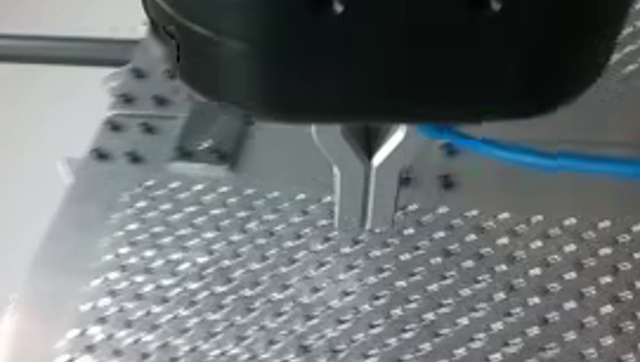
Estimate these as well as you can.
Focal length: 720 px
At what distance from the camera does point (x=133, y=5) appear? Measured from the camera, point (x=133, y=5) is 1827 mm away.
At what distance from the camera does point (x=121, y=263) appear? Measured from the camera, point (x=121, y=263) is 500 mm away.
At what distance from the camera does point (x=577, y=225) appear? Measured from the camera, point (x=577, y=225) is 460 mm away.
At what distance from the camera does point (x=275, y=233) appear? Measured from the camera, point (x=275, y=233) is 496 mm away.
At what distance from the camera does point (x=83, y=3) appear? Measured from the camera, point (x=83, y=3) is 1865 mm away.
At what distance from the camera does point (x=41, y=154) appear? Measured from the camera, point (x=41, y=154) is 1582 mm away.
